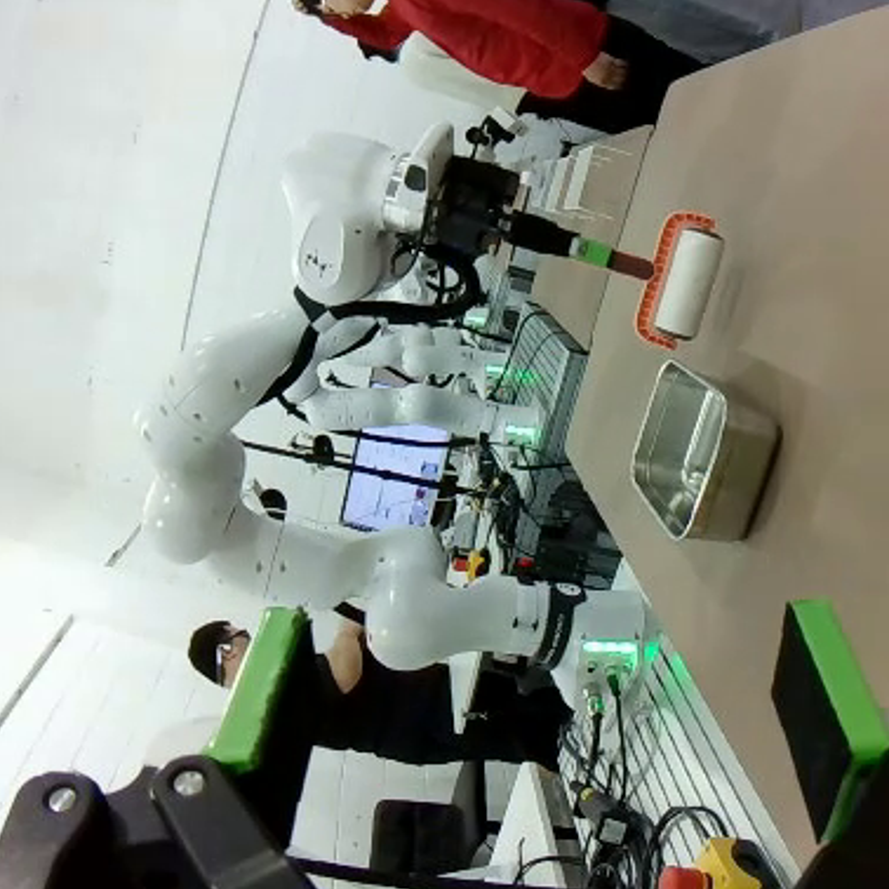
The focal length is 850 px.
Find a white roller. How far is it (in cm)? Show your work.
Position in the image: (697, 252)
Edge pixels: (671, 336), (704, 230)
Size in the image = √((704 − 671)² + (336 − 230)²) = 111 px
Physical size ≈ 10.6 cm
Depth = focal length × physical size ÷ size in the image = 850 × 10.6 ÷ 111 = 81.2 cm
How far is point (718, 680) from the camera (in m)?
0.66
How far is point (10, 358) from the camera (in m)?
4.11
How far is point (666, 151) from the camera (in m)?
1.17
